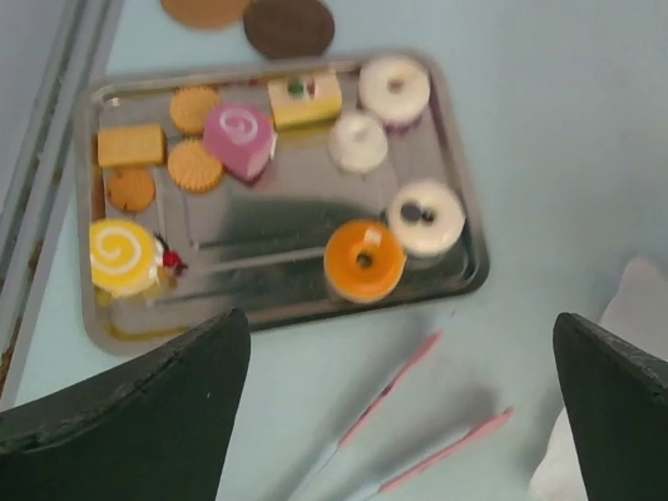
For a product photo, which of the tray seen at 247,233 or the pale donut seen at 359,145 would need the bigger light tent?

the tray

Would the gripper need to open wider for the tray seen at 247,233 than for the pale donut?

yes

